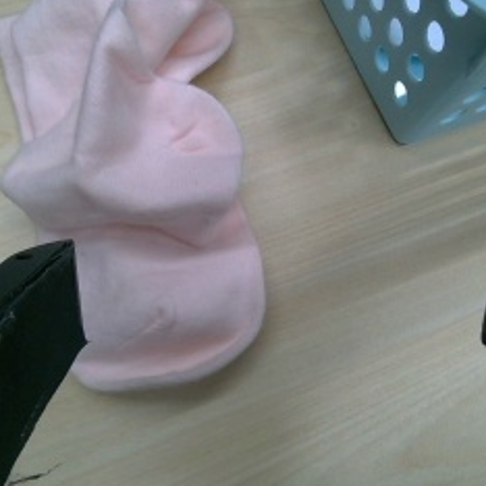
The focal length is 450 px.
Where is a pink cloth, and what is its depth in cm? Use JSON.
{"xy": [123, 173], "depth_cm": 14.2}
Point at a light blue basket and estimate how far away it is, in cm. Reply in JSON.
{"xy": [462, 52], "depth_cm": 12.7}
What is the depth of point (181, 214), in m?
0.148
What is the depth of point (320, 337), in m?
0.165
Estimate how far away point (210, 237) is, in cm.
16.1
